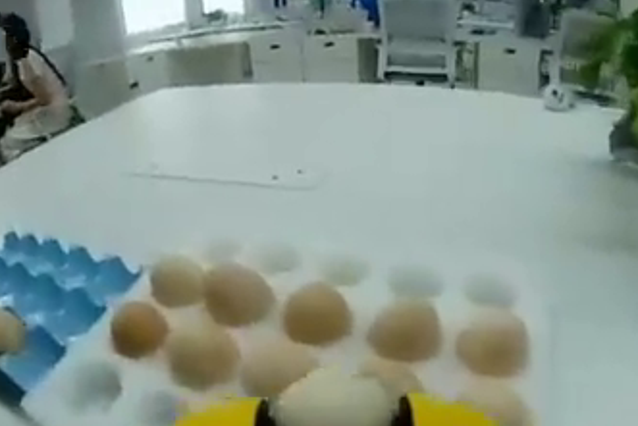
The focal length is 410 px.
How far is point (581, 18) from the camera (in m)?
1.969
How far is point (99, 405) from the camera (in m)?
0.181
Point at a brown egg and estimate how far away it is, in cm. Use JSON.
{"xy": [315, 313], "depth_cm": 22.8}
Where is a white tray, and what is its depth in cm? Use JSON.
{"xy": [108, 407], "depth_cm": 18.0}
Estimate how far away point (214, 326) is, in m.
0.216
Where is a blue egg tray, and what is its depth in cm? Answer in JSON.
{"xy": [56, 288], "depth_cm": 27.5}
